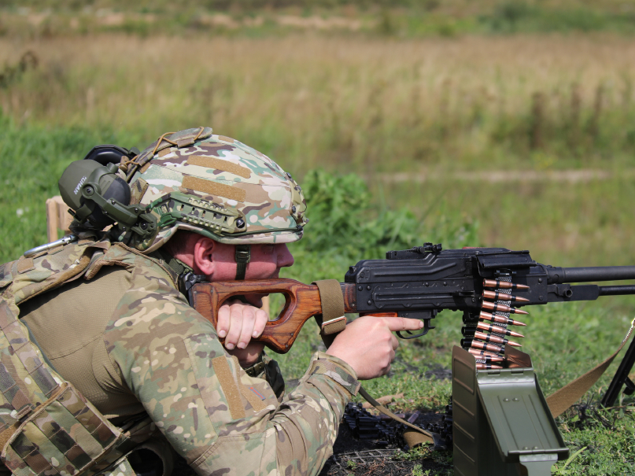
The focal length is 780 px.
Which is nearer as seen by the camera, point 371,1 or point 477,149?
point 477,149

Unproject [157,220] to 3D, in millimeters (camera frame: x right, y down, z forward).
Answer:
(-643, -69, 3209)

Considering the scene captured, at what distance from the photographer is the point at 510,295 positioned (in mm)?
3644

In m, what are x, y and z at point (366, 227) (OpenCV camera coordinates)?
(0.48, -0.10, 7.65)

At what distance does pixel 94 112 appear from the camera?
11.3 meters

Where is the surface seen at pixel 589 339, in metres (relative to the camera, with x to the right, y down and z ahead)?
(2.18, 0.81, 6.07)

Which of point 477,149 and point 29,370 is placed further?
point 477,149

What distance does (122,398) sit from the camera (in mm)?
3129

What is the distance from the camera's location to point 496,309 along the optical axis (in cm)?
364

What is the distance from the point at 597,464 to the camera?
3.56 metres

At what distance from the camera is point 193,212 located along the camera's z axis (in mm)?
3235

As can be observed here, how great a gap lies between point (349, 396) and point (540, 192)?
10033mm

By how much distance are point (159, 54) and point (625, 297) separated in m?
12.5

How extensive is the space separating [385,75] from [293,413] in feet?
52.8

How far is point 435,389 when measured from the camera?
16.0ft

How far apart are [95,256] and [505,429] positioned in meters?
1.73

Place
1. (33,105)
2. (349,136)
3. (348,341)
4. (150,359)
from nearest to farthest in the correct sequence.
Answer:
1. (150,359)
2. (348,341)
3. (33,105)
4. (349,136)

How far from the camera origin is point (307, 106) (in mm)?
15462

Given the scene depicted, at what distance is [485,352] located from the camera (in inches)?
145

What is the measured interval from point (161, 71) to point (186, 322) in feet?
43.6

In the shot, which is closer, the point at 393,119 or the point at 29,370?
the point at 29,370

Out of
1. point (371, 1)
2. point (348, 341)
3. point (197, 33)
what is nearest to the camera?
point (348, 341)

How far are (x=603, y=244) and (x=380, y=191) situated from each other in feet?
10.1
